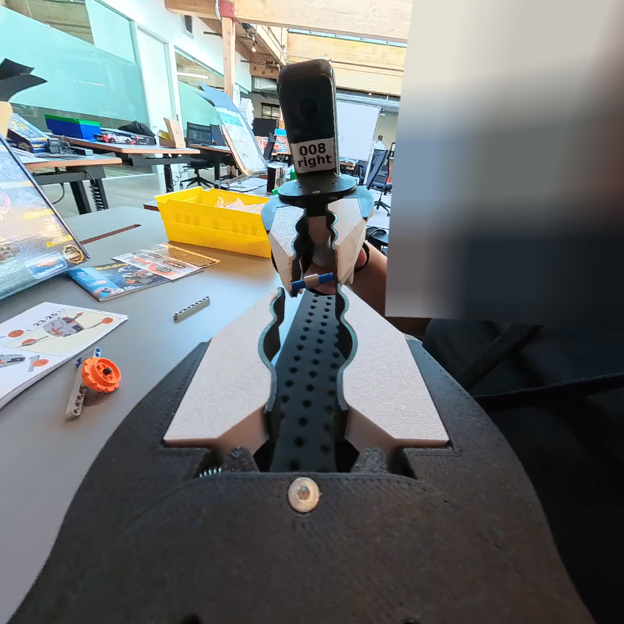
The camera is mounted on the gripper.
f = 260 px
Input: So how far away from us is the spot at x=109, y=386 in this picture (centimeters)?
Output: ~26.7 centimeters
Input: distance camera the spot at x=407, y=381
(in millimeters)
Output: ~78 millimeters
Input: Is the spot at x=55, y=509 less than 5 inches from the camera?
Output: Nope
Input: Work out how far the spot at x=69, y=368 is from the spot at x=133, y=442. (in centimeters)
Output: ~32.5 centimeters
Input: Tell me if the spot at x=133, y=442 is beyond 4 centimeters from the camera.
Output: Yep
